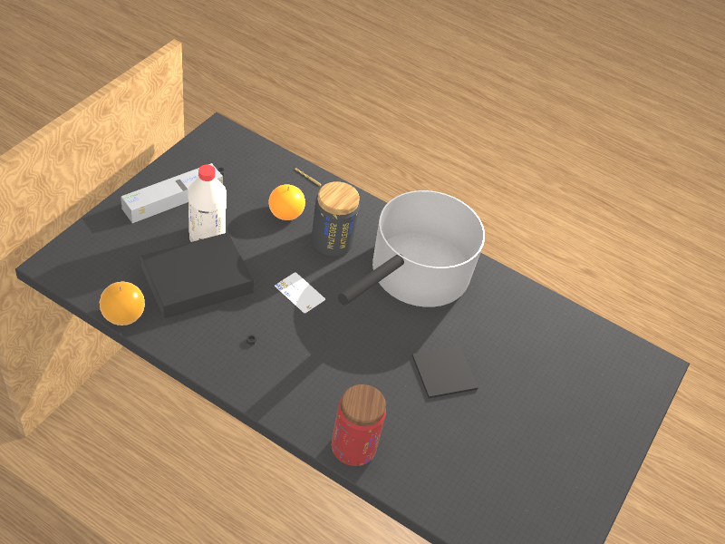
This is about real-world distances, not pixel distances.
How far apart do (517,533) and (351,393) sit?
0.35 metres

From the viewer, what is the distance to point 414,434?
1545 mm

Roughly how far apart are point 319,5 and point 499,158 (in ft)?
3.34

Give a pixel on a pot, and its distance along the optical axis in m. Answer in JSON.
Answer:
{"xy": [427, 242], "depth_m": 1.838}

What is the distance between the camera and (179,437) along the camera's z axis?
2.25 meters

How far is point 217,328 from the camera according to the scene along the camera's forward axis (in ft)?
5.38

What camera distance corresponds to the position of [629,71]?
3.53 m

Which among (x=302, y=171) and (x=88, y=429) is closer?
(x=302, y=171)

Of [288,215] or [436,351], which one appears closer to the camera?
[436,351]

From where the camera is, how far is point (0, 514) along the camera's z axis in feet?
6.79

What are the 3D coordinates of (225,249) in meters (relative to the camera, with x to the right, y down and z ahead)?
(-0.257, -0.042, 1.715)

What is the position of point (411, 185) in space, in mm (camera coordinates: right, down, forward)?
(159, -279, 2955)

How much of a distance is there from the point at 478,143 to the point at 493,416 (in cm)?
170.0

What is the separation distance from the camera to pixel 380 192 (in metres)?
2.92

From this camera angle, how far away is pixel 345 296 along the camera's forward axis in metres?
1.54

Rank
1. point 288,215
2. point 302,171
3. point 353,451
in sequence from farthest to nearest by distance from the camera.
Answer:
point 302,171
point 288,215
point 353,451

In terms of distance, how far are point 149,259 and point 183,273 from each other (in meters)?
0.07

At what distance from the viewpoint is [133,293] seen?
5.201 feet
